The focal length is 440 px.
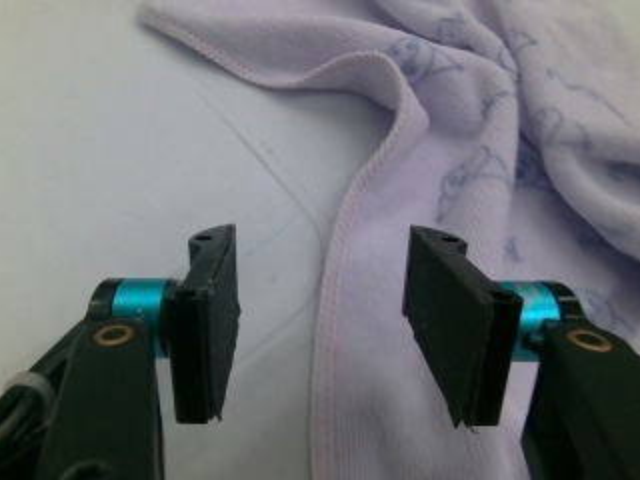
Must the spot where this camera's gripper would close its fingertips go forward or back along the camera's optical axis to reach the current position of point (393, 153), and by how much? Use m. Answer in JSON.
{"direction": "forward", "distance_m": 0.028}

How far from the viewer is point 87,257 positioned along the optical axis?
11.9 centimetres

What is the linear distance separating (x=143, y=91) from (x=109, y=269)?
0.075 m

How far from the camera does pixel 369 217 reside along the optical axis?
13.2cm

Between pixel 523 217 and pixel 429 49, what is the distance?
78mm

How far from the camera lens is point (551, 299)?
0.269ft

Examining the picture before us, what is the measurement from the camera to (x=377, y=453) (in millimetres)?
111

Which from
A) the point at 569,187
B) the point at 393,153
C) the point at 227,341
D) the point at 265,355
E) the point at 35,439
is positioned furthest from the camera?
the point at 569,187

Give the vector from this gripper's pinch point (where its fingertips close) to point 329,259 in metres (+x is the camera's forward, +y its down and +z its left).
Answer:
(0.012, -0.002, -0.003)

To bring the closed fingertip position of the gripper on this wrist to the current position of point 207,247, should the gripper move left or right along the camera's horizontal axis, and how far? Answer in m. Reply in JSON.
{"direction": "left", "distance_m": 0.023}

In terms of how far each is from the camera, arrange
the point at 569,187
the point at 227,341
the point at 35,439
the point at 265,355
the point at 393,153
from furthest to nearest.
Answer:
the point at 569,187
the point at 393,153
the point at 265,355
the point at 227,341
the point at 35,439

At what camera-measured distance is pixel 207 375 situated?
0.238 ft

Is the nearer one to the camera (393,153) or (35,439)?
(35,439)

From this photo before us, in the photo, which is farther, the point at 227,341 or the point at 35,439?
the point at 227,341

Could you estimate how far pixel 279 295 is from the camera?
12.7 centimetres

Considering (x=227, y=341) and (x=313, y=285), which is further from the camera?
(x=313, y=285)

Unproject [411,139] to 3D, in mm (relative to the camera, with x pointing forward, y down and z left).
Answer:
(152, -34, -31)

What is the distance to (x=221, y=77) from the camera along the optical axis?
17.1cm

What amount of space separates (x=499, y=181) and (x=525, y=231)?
0.065 feet

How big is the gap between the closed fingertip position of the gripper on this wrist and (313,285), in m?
0.018

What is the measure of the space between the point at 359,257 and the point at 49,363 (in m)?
0.081

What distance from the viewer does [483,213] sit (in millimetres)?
137

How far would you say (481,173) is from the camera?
15.0 cm

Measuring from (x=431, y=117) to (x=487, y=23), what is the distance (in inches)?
3.14

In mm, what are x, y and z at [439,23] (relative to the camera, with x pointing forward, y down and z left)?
(198, -97, -52)

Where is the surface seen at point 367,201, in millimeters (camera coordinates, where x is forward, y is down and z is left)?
(132, -12, -14)

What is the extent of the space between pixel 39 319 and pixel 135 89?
0.092 meters
